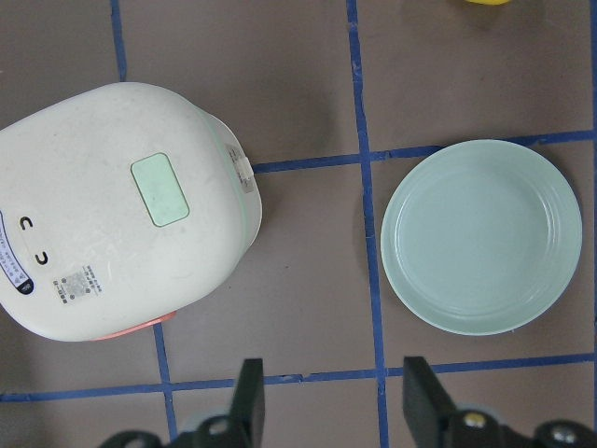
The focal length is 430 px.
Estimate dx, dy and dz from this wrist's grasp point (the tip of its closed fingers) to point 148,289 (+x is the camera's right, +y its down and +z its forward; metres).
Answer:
(-0.116, -0.013, 0.133)

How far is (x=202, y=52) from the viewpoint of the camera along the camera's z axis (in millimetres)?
449

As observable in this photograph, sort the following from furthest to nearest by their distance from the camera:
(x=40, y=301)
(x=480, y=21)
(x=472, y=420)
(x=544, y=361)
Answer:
(x=544, y=361), (x=480, y=21), (x=40, y=301), (x=472, y=420)

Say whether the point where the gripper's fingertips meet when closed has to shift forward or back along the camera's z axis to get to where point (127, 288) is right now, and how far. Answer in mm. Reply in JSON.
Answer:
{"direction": "forward", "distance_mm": 132}

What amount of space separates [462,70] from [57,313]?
42.1 centimetres

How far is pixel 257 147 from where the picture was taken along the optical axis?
45.9 centimetres

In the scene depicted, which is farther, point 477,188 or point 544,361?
point 544,361

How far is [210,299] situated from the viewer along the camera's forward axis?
48.5cm

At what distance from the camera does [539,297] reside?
452mm

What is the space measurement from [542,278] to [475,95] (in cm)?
20.3

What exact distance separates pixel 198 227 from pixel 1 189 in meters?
0.133

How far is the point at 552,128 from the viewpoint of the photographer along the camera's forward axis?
1.449 ft

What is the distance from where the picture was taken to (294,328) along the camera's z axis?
48.4 cm

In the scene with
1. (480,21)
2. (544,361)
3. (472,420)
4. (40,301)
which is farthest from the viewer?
(544,361)

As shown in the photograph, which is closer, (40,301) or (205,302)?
(40,301)

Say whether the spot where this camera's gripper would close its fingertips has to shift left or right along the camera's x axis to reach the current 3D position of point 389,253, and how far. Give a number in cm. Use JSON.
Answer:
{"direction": "right", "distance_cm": 7.8}

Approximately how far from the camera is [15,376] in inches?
20.03

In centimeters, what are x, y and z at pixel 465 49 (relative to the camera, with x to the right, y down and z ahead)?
(16.4, -17.4, 43.6)

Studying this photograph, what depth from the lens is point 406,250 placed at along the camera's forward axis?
0.453m

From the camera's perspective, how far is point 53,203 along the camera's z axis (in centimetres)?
28.3

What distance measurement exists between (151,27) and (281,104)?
15.7cm

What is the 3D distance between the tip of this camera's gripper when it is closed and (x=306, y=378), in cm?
35.3

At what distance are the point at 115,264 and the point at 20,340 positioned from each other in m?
0.317

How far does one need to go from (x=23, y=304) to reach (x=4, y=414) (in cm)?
33.0

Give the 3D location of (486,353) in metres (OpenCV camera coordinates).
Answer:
(0.202, 0.146, 0.477)

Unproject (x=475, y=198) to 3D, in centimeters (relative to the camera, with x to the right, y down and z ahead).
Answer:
(17.7, -2.4, 44.7)
